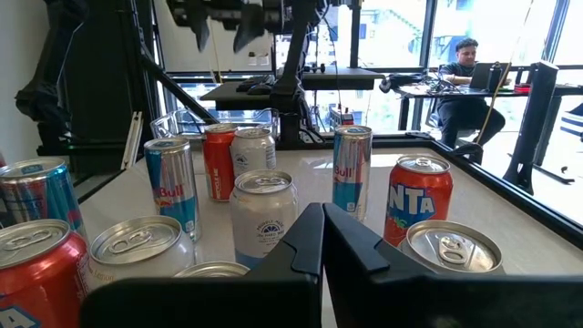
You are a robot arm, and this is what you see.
> is there a person here
Yes or no?
Yes
> What's the distance from my viewpoint to the point at (x=304, y=165), in centimeters? A rough figure will do. Digits only.
65
> What's the camera's distance to the point at (x=418, y=94), in centimeters? A rough figure will do. Digits only.
220
